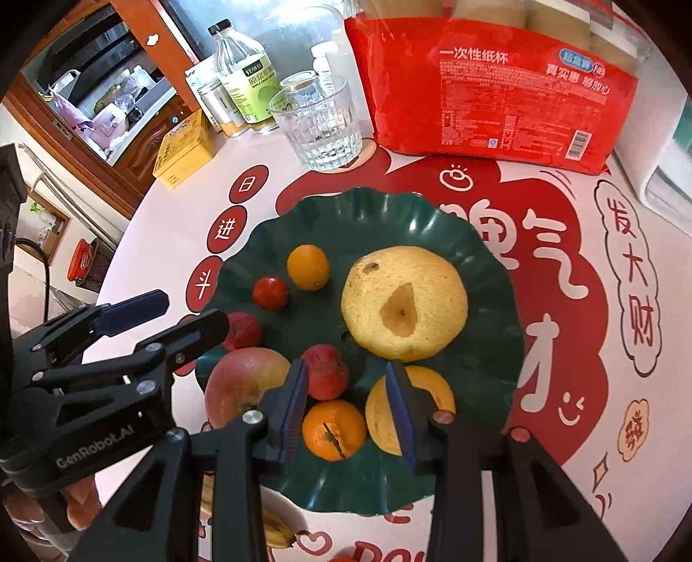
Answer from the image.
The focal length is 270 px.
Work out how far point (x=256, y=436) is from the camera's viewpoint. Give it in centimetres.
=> 6.7 cm.
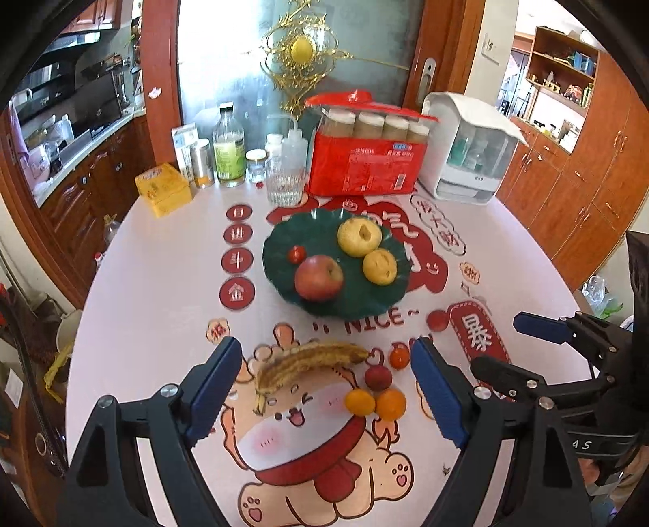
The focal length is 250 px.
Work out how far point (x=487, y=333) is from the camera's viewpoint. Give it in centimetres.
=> 35.7 cm.
